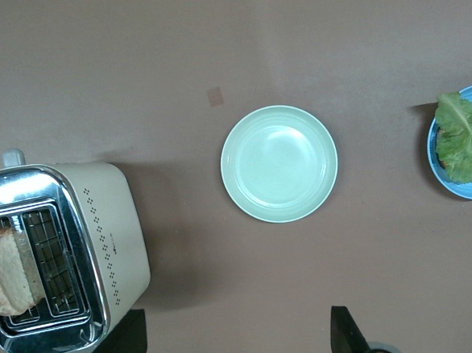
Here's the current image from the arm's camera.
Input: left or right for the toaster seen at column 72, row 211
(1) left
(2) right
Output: (1)
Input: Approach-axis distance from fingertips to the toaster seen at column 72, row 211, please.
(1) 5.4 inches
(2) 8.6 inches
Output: (2)
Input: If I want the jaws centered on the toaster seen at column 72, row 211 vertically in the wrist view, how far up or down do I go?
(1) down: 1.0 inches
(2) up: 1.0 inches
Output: (2)
